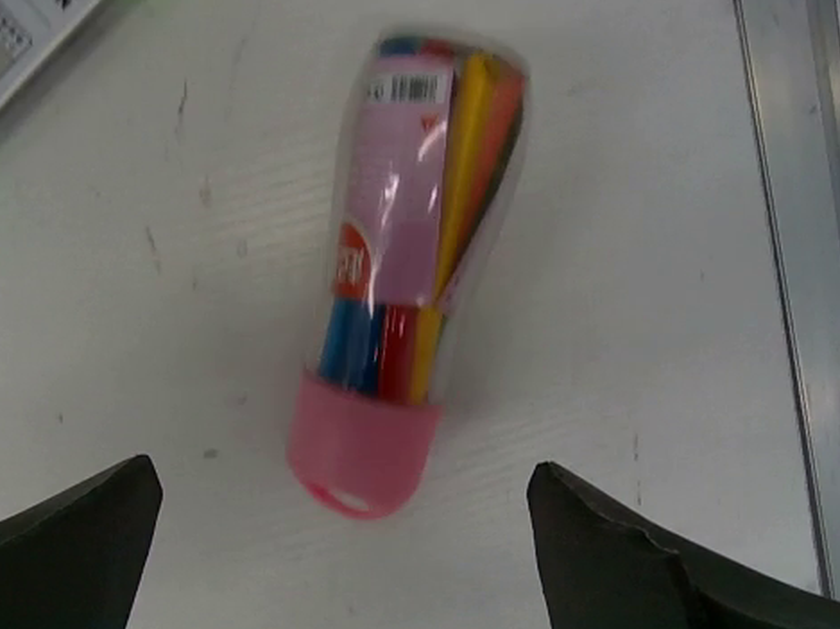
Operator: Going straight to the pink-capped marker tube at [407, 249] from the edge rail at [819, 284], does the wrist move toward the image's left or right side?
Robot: left
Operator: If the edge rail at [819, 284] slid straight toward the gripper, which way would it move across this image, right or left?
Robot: left
